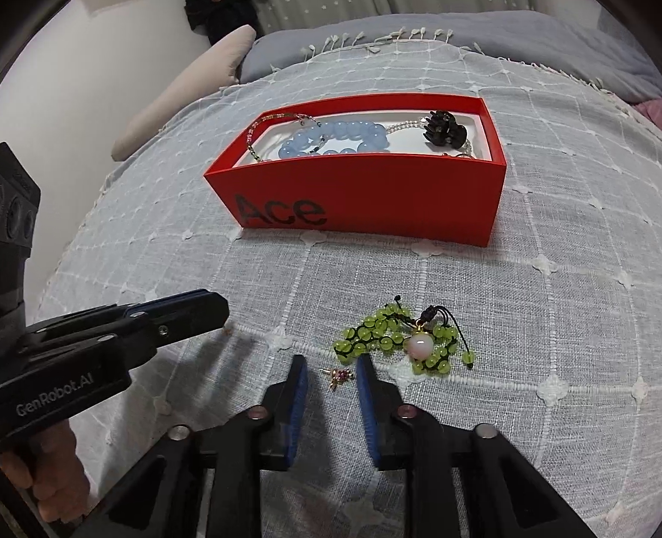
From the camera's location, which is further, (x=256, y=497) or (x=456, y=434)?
(x=456, y=434)

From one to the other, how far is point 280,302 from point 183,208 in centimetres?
20.2

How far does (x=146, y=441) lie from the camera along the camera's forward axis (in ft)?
0.399

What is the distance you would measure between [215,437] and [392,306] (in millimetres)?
99

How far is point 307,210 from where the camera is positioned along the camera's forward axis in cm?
16.2

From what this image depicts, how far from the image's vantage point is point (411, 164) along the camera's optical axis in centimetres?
11.0

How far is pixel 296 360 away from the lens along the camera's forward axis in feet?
0.359

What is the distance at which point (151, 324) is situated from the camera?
87 mm

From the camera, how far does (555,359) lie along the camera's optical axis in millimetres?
86

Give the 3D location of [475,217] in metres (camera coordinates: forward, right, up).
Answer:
(0.121, 0.074, 0.028)

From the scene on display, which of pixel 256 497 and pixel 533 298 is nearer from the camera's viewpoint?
pixel 256 497

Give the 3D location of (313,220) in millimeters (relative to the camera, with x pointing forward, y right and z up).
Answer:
(169, -11, 31)

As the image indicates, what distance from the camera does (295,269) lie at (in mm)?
163

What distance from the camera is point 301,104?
18.6 cm

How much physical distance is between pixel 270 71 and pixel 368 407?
80.7 centimetres

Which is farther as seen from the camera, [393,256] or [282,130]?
[282,130]

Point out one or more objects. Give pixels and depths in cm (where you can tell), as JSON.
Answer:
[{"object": "blue bead bracelet", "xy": [332, 139]}, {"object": "green bead bracelet", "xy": [400, 343]}, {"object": "small gold earring", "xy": [338, 376], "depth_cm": 12.0}, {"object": "red box", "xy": [375, 203], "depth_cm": 13.9}]

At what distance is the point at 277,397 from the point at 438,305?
85 mm
